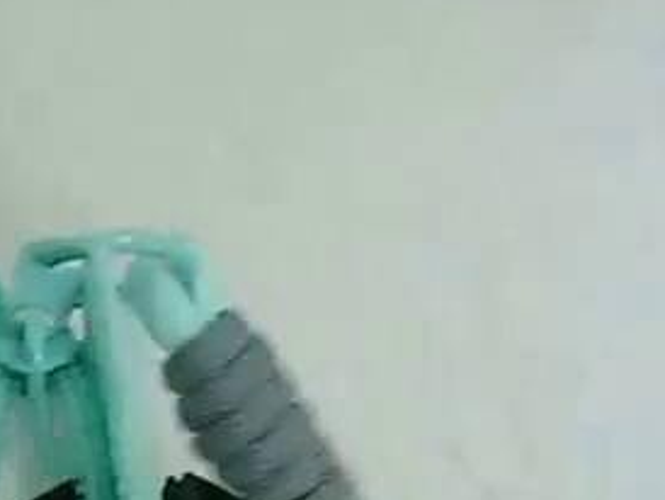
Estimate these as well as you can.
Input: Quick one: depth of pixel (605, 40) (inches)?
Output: 13.9 inches
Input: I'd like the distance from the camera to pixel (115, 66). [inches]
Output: 13.8 inches
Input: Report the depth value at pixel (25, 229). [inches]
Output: 13.1 inches
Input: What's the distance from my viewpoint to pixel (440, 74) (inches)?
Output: 13.8 inches
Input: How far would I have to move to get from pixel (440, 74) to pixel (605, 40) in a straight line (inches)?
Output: 2.0 inches
